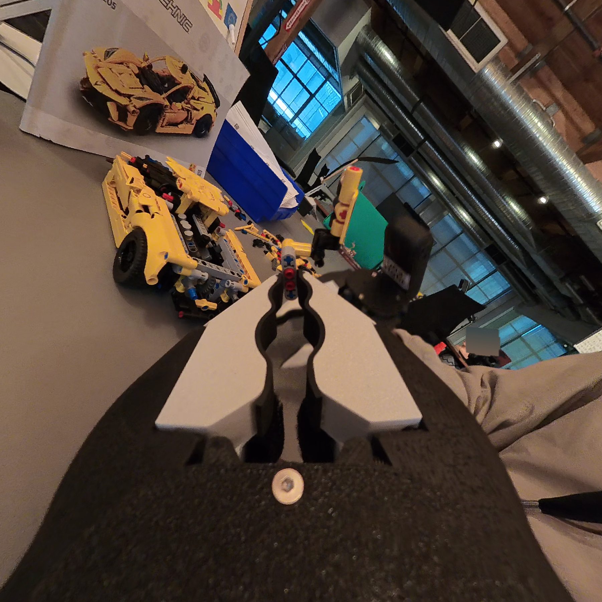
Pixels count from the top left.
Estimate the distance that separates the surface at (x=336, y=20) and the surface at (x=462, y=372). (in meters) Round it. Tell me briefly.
It's about 6.08 m.
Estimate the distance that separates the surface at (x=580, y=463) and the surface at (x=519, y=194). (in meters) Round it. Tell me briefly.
It's about 5.45 m.
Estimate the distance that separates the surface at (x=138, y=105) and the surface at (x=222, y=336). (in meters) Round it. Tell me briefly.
It's about 0.35 m.
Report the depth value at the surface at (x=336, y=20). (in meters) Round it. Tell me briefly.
Its depth is about 4.35 m.
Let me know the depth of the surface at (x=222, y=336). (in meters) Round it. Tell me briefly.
Estimated at 0.09 m.
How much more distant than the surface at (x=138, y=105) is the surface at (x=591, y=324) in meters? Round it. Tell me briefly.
About 4.42 m.
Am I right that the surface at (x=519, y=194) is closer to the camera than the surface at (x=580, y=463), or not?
no
